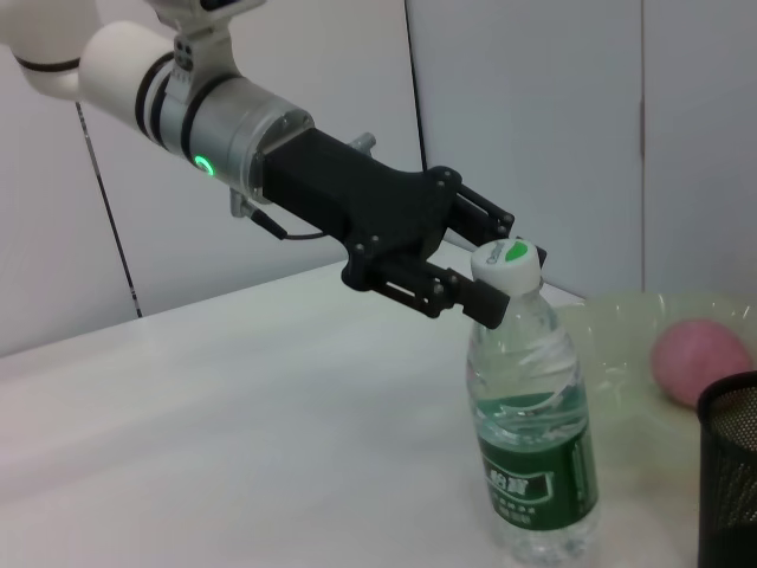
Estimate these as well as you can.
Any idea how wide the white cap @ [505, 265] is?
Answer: 34 mm
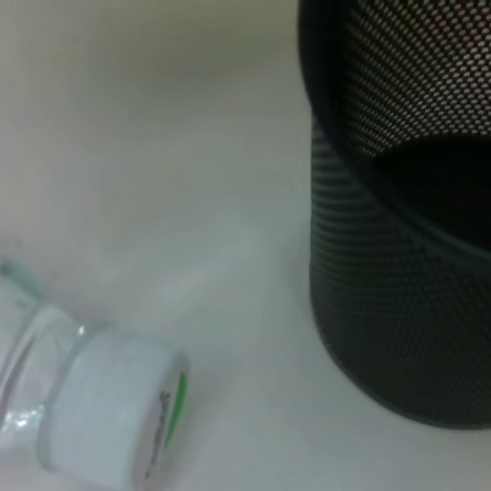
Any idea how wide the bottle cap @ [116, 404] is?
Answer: 28 mm
